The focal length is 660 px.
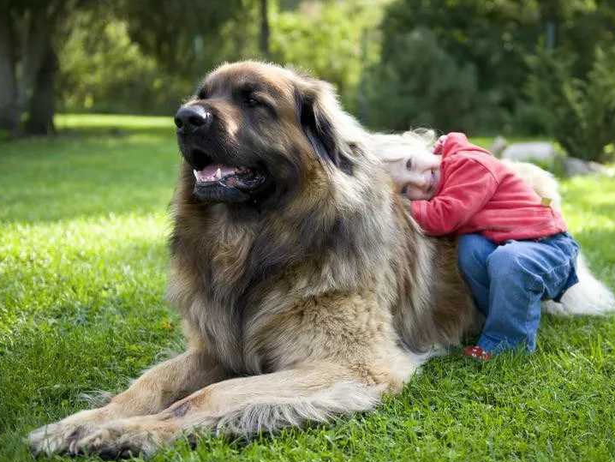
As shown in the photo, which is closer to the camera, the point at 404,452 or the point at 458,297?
the point at 404,452

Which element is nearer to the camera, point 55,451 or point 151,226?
point 55,451

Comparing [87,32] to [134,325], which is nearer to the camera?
[134,325]

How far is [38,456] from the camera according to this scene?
8.49 ft

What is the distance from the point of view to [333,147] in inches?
133

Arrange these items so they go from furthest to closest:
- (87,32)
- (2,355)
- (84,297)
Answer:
(87,32)
(84,297)
(2,355)

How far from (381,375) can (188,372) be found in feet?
3.20

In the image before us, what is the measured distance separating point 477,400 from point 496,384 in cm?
20

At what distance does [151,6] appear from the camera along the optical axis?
20426 mm

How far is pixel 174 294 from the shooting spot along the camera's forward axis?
3.53m

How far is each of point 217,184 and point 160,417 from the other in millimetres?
1086

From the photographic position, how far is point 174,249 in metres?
3.54

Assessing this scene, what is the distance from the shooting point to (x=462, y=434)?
2792mm

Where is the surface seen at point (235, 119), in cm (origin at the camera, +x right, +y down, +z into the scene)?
(-35, -54, 321)

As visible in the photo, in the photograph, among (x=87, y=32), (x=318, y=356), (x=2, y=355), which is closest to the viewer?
(x=318, y=356)

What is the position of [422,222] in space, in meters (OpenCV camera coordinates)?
(0.66, -0.05, 3.78)

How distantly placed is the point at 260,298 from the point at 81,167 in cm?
1120

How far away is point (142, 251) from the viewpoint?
20.0ft

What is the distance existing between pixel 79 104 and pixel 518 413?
4582 centimetres

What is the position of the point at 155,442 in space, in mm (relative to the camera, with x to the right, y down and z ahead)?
(-599, 834, 2619)

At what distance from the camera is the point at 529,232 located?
12.5 feet

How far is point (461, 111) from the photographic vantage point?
68.5 ft

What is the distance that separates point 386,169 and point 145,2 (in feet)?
60.2
